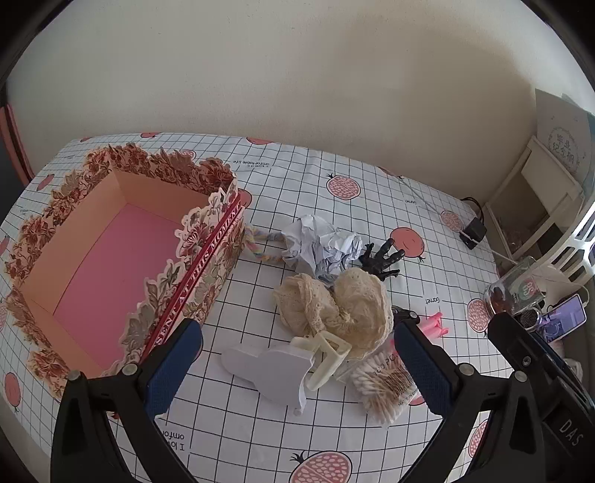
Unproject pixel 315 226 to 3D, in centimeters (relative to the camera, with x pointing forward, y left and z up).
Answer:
(26.3, -2.2, 3.3)

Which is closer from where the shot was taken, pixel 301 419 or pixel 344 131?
pixel 301 419

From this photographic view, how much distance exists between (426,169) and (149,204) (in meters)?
0.612

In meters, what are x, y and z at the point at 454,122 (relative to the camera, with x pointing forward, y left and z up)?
(0.369, -0.368, 0.310)

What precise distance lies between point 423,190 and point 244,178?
1.264ft

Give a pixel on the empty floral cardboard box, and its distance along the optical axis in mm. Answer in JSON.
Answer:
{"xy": [112, 256], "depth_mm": 241}

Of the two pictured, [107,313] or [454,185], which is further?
[454,185]

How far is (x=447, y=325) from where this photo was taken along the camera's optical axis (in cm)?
27.0

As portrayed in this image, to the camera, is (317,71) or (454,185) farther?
(454,185)

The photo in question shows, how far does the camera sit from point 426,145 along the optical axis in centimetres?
44.2

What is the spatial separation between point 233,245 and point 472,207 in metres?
0.607

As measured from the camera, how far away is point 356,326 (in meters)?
0.193

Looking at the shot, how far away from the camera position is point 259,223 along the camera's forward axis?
0.315m

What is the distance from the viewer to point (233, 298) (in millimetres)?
250

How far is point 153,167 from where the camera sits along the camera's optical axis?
219 millimetres

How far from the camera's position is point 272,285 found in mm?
267

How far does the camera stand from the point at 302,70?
0.352 meters

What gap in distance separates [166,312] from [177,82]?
1.764 ft
